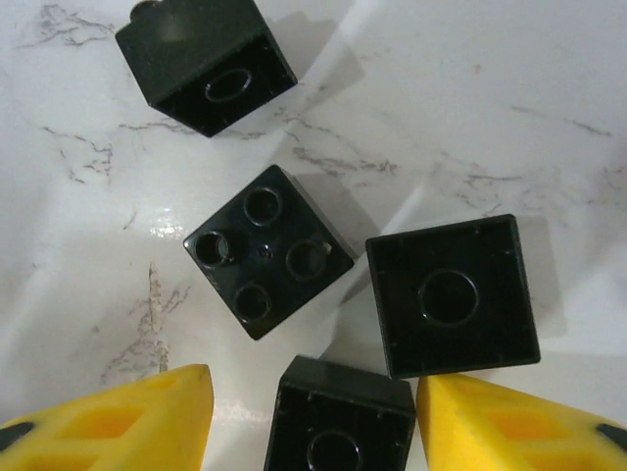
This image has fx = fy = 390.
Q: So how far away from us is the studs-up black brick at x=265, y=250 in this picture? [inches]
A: 3.6 in.
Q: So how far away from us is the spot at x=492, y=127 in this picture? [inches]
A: 4.0 in.
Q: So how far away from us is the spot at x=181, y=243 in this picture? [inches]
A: 4.6 in.
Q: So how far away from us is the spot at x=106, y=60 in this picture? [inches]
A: 4.8 in.
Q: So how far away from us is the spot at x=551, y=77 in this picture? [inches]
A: 3.9 in.
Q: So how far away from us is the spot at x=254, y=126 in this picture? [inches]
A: 4.5 in.
